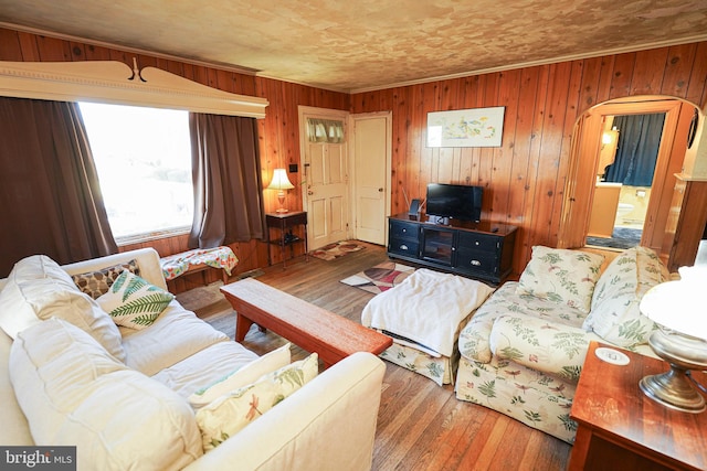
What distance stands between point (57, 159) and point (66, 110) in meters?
0.40

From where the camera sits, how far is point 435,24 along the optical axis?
2484mm

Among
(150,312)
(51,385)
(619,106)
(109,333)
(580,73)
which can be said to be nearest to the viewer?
(51,385)

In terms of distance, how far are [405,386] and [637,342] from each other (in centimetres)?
127

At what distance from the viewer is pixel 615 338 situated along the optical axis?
1531 mm

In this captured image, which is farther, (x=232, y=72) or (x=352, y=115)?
(x=352, y=115)

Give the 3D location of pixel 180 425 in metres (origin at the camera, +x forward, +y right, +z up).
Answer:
(0.80, -0.42, -0.46)

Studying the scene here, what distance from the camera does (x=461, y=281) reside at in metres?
2.66

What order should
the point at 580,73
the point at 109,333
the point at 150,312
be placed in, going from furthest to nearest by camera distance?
the point at 580,73, the point at 150,312, the point at 109,333

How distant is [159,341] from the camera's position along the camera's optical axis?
1844 mm

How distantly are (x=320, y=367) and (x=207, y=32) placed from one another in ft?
8.97

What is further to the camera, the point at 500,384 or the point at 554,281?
the point at 554,281

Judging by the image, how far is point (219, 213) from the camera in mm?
3736

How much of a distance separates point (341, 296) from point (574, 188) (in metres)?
3.15

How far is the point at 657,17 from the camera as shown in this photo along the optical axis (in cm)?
235

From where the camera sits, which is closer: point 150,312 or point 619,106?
point 150,312

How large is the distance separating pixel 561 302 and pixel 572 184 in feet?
7.23

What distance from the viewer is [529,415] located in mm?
1790

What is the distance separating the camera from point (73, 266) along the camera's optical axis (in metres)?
2.17

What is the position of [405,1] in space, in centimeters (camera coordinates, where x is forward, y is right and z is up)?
(211, 34, 151)

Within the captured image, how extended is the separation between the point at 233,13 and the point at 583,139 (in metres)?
4.25

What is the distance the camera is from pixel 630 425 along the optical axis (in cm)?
111

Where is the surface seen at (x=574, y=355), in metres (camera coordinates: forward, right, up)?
(1.55, 1.05, -0.57)
